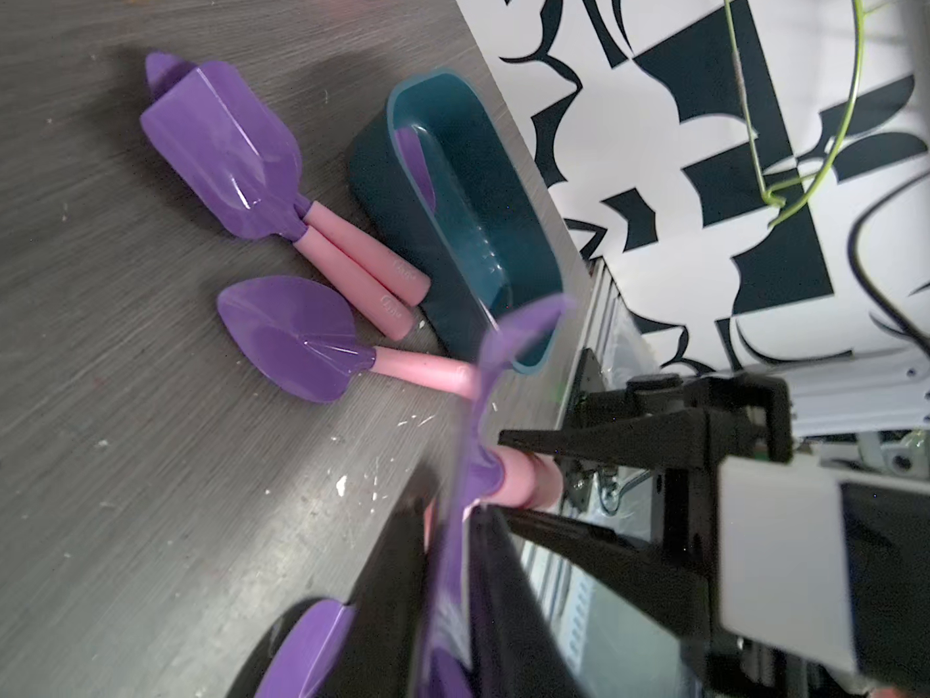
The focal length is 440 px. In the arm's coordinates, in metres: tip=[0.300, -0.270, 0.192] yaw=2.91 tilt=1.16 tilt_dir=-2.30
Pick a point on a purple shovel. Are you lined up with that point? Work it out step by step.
Purple shovel: at (286, 318)
Spot straight below the gripper: (158, 535)
Gap right in the picture ≈ 0.036 m
Gap up in the picture ≈ 0.107 m
Picture right, in the arm's axes = (cos(yaw), sin(yaw)) = (cos(2.91), sin(2.91)) = (-0.973, 0.230)
Picture up, in the arm's axes = (-sin(yaw), cos(yaw)) = (-0.230, -0.973)
Move = gap right × picture right + gap up × picture up = 0.036 × (-0.973, 0.230) + 0.107 × (-0.230, -0.973) = (-0.060, -0.096) m
New position = tip + move = (0.300, -0.270) + (-0.060, -0.096) = (0.240, -0.366) m
Distance to move = √((-0.060)² + (-0.096)²) = 0.113 m
Lined up (within 0.02 m)? 0.113 ≥ 0.02, so no
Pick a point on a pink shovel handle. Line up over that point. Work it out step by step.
Pink shovel handle: at (383, 263)
Spot straight below the gripper: (158, 535)
Gap right in the picture ≈ 0.097 m
Gap up in the picture ≈ 0.161 m
Picture right, in the arm's axes = (cos(yaw), sin(yaw)) = (cos(2.91), sin(2.91)) = (-0.973, 0.230)
Picture up, in the arm's axes = (-sin(yaw), cos(yaw)) = (-0.230, -0.973)
Move = gap right × picture right + gap up × picture up = 0.097 × (-0.973, 0.230) + 0.161 × (-0.230, -0.973) = (-0.131, -0.134) m
New position = tip + move = (0.300, -0.270) + (-0.131, -0.134) = (0.169, -0.404) m
Distance to move = √((-0.131)² + (-0.134)²) = 0.187 m
Lined up to begin with (within 0.02 m)? 0.187 ≥ 0.02, so no
